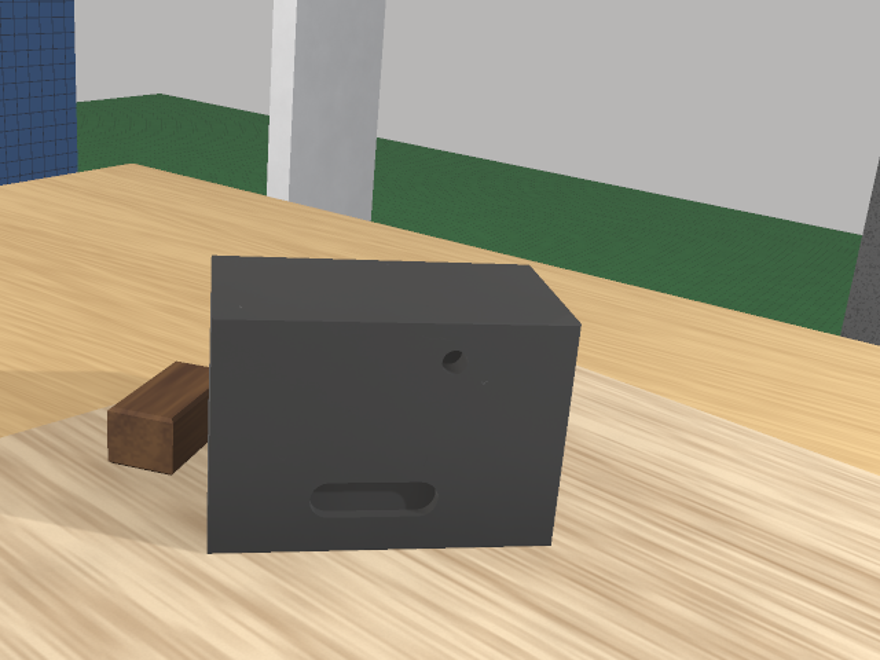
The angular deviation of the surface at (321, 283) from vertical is 90 degrees.
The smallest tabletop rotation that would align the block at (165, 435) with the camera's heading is 13 degrees.
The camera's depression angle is 20 degrees.
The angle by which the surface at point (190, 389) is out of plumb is 90 degrees.
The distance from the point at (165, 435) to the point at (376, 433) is 3 inches.
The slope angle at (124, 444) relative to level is 90 degrees.
